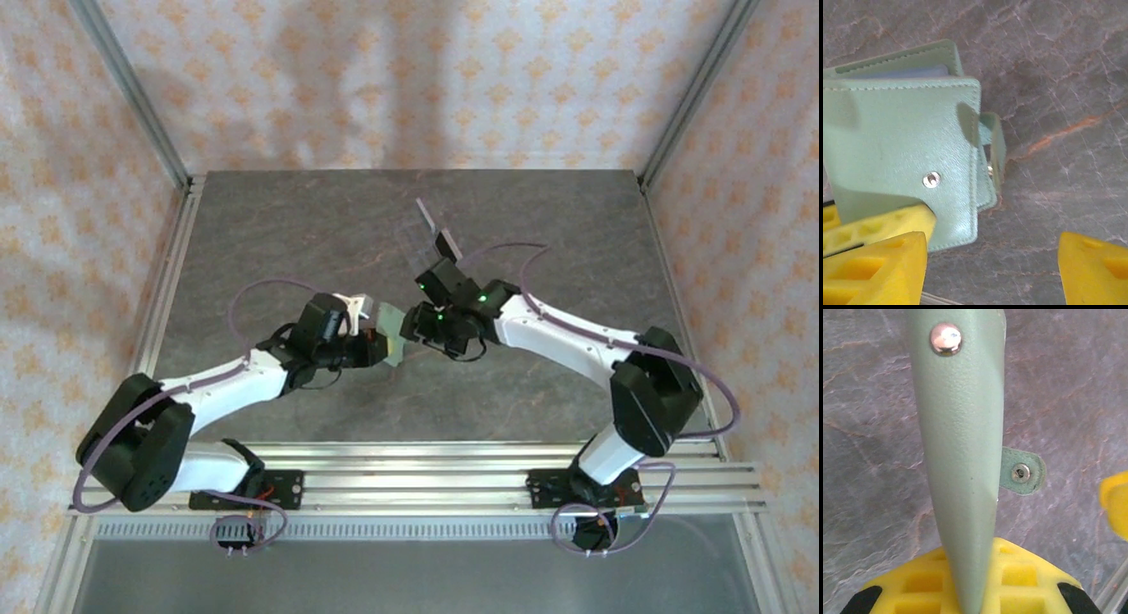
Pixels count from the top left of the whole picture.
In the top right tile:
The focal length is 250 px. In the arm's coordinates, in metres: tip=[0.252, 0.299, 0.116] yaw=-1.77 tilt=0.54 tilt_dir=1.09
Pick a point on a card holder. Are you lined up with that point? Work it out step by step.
Card holder: pixel (894, 146)
Going straight down, the gripper lands at: (1063, 163)
Error right in the picture ≈ -0.058 m
Error up in the picture ≈ 0.028 m
Picture right, in the arm's axes = (cos(yaw), sin(yaw)) = (cos(-1.77), sin(-1.77)) = (-0.198, -0.980)
Picture up, in the arm's axes = (-sin(yaw), cos(yaw)) = (0.980, -0.198)
Move = error right × picture right + error up × picture up = -0.058 × (-0.198, -0.980) + 0.028 × (0.980, -0.198) = (0.039, 0.051) m
Target = tip + move = (0.252, 0.299) + (0.039, 0.051) = (0.291, 0.350) m
Distance to move = √(0.039² + 0.051²) = 0.064 m
Lined up (within 0.02 m)? 0.064 ≥ 0.02, so no
